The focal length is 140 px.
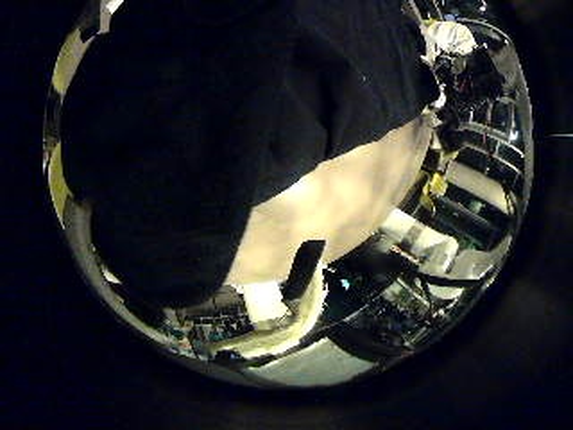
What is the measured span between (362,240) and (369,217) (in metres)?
0.085

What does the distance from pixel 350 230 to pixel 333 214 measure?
0.272ft

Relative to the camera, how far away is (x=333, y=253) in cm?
21.8

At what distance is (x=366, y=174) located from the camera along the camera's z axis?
0.184m

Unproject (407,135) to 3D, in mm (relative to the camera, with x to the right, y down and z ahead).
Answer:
(241, -20, 218)

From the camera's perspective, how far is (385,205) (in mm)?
248

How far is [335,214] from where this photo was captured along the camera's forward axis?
0.180 m

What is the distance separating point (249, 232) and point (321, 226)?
10.3cm

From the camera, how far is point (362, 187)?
18.9 cm

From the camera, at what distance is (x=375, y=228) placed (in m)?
0.263

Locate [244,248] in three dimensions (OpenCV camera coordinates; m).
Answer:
(-0.054, 0.126, 0.135)

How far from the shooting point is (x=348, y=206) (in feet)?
0.615

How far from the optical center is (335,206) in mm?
175

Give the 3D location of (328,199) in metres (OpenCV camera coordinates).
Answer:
(0.052, 0.071, 0.165)

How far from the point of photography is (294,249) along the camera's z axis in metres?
0.169
